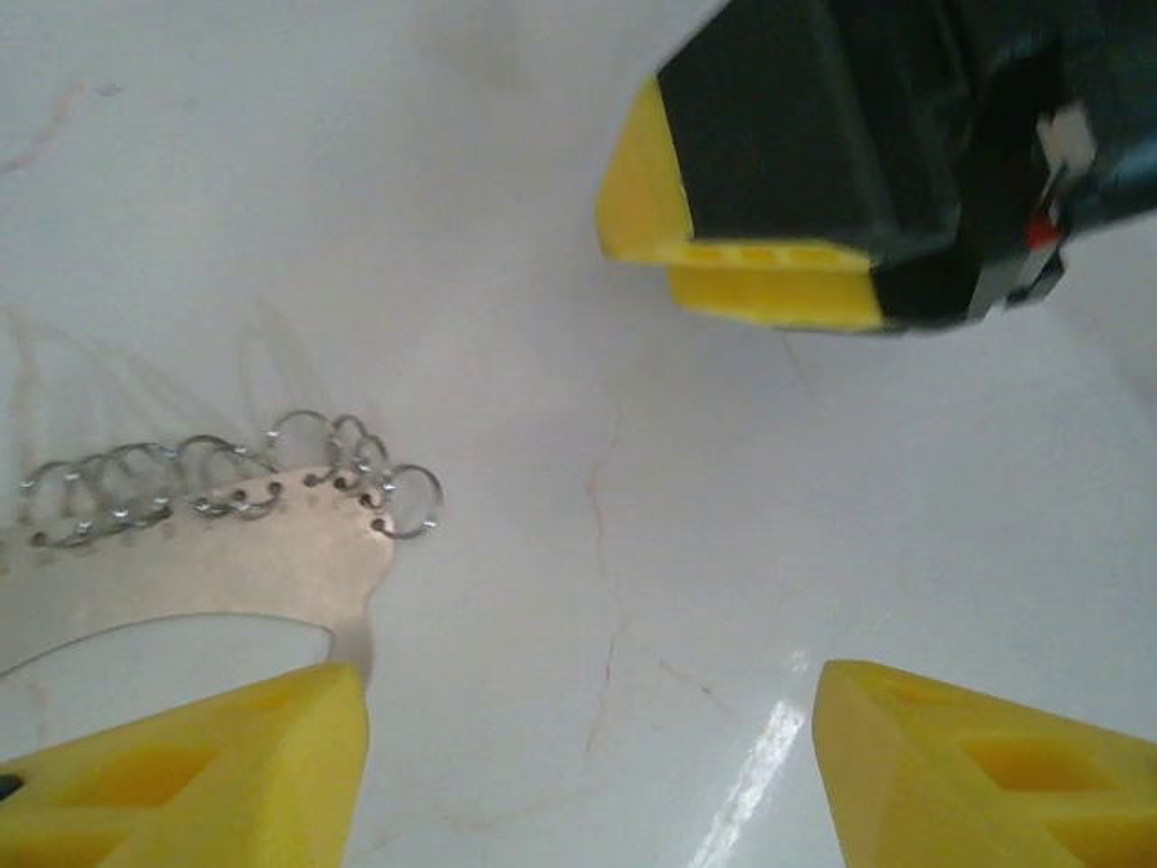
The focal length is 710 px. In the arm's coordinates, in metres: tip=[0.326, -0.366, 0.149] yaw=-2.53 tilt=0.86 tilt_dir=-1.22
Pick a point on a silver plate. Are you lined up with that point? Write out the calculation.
Silver plate: pixel (308, 565)
Spot straight below the gripper: (466, 704)
Error right in the picture ≈ -0.049 m
Error up in the picture ≈ 0.039 m
Picture right, in the arm's axes = (cos(yaw), sin(yaw)) = (cos(-2.53), sin(-2.53)) = (-0.819, -0.574)
Picture up, in the arm's axes = (-sin(yaw), cos(yaw)) = (0.574, -0.819)
Move = error right · picture right + error up · picture up = -0.049 · (-0.819, -0.574) + 0.039 · (0.574, -0.819) = (0.063, -0.004) m
New position = tip + move = (0.326, -0.366) + (0.063, -0.004) = (0.389, -0.370) m
Distance to move = √(0.063² + (-0.004)²) = 0.063 m
Lined up (within 0.02 m)? 0.063 ≥ 0.02, so no
